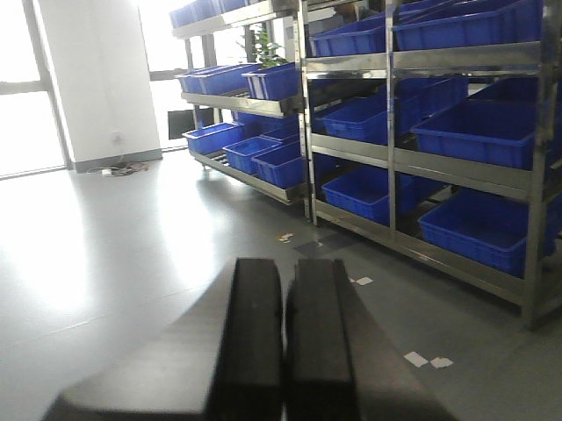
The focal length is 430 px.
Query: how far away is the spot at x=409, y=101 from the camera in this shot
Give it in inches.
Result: about 84.3 inches
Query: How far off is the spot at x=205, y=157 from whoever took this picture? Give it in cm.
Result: about 370.7 centimeters
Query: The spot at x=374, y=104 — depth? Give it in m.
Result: about 2.396 meters
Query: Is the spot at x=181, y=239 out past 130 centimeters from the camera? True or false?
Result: true
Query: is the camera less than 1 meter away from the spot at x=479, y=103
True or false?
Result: false
